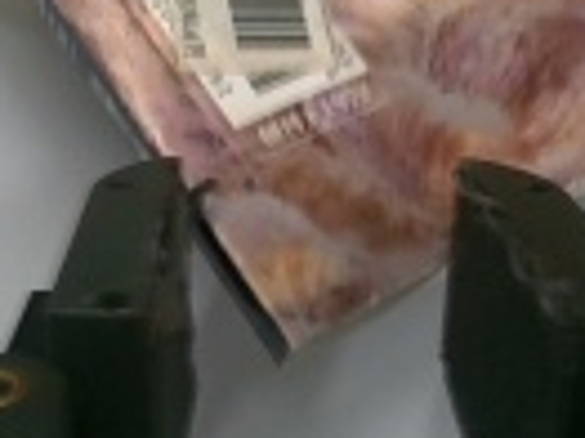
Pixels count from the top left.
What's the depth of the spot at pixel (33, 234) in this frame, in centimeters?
Approx. 13.2 cm
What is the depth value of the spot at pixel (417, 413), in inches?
Approx. 5.2 in
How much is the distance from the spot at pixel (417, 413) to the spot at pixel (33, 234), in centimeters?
Approx. 5.8 cm
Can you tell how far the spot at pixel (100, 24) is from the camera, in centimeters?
Approx. 10.6 cm
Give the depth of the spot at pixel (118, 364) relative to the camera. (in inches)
Approx. 3.0 in
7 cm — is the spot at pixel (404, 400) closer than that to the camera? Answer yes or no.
No
